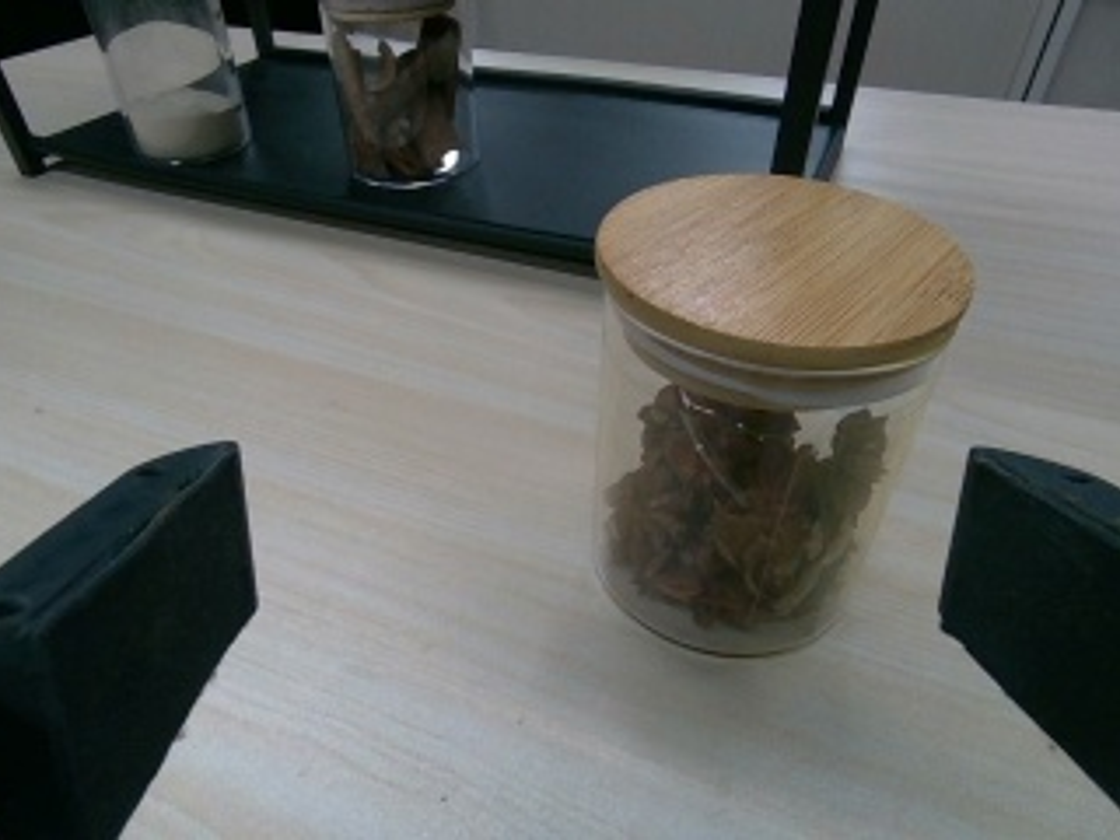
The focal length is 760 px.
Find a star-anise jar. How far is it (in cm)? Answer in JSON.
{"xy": [789, 288], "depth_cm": 12.9}
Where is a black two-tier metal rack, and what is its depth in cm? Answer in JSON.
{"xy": [582, 138], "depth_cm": 39.9}
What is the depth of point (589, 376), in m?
0.256
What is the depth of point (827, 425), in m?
0.127
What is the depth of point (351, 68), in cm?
32.8
